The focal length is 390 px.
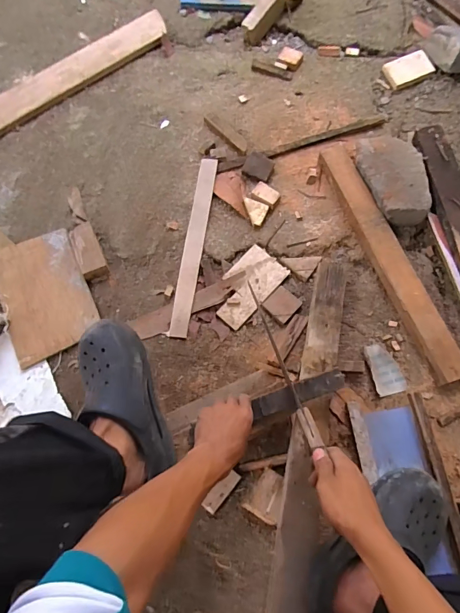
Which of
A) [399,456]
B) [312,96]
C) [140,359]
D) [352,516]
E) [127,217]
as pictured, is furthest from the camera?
[312,96]

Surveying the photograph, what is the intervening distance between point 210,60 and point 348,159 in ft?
1.649

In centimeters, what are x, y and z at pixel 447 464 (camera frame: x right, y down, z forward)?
(38.7, 28.1, 69.7)

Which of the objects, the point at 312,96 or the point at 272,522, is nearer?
the point at 272,522

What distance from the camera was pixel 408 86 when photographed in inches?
40.20

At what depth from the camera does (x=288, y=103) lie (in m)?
1.005

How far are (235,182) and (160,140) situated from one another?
0.757 feet

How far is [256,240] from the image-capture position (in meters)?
0.871

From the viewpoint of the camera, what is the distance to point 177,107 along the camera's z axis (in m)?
1.012

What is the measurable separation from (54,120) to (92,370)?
0.730 m

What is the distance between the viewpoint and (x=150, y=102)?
1.019 m

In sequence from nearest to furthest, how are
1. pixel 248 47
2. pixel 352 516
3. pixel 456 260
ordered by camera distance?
pixel 352 516, pixel 456 260, pixel 248 47

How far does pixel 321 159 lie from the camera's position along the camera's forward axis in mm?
917

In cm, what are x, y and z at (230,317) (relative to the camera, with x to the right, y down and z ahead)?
(0.2, 2.4, 81.3)

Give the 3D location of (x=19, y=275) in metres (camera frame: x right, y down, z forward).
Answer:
(-0.447, -0.066, 0.831)

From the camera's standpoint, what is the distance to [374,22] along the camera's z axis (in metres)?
1.131

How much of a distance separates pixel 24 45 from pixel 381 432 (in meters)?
1.369

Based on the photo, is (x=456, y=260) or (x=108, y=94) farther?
(x=108, y=94)

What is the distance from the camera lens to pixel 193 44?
43.95 inches

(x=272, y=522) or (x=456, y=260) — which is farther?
(x=456, y=260)

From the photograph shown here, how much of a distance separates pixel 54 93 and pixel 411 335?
3.459 feet

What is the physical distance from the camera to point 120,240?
87.6 cm

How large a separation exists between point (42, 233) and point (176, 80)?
0.548m
